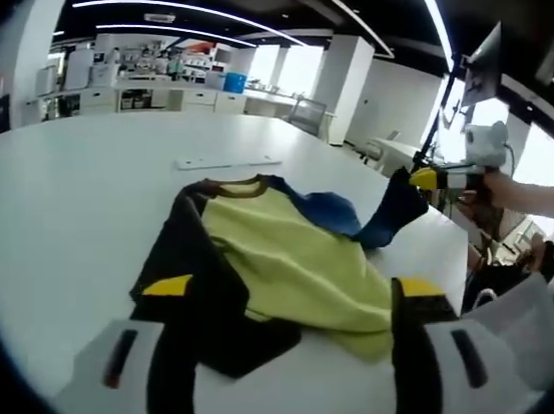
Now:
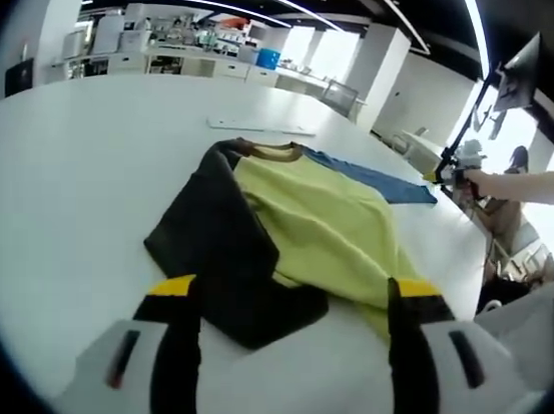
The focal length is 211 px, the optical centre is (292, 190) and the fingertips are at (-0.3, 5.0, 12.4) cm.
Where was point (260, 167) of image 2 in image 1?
[227, 208]
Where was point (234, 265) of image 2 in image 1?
[210, 306]
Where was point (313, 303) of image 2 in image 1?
[287, 332]
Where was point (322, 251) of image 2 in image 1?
[289, 286]
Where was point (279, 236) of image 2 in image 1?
[247, 275]
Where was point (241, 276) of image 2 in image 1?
[217, 315]
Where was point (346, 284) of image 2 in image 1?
[316, 314]
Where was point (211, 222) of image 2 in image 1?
[186, 268]
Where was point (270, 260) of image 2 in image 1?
[242, 298]
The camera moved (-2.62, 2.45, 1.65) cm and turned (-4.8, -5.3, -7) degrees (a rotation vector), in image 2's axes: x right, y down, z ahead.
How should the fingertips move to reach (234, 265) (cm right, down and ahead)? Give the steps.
Same point in image 1: (210, 306)
Lens distortion: too large to triangulate
Estimated depth ≈ 17.6 cm
Right of the camera ≈ -5.2 cm
Down from the camera ≈ 6.7 cm
From the fingertips = (right, down, depth) - fingertips = (-5.2, 6.7, 17.6) - (-0.3, 5.0, 12.4) = (-4.9, 1.7, 5.2) cm
Between the fingers? no
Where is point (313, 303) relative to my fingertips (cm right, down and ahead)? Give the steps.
Same point in image 1: (287, 332)
Lens distortion: too large to triangulate
Estimated depth ≈ 17.1 cm
Right of the camera ≈ 1.8 cm
Down from the camera ≈ 10.3 cm
From the fingertips = (right, down, depth) - fingertips = (1.8, 10.3, 17.1) - (-0.3, 5.0, 12.4) = (2.1, 5.3, 4.7) cm
Between the fingers? no
